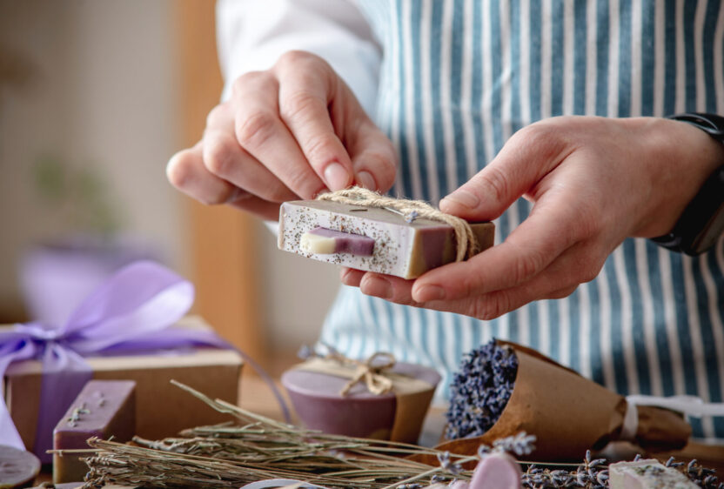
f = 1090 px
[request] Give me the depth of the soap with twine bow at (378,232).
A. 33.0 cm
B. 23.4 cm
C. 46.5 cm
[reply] C.
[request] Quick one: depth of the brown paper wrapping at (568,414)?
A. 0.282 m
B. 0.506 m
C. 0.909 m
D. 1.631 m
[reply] B.
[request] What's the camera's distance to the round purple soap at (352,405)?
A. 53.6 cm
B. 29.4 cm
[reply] A.
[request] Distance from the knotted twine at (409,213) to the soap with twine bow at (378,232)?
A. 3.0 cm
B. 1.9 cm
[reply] B.
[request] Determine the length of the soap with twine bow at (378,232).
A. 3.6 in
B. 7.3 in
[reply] A.
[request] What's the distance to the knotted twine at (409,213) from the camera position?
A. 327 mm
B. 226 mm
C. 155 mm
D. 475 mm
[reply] D.
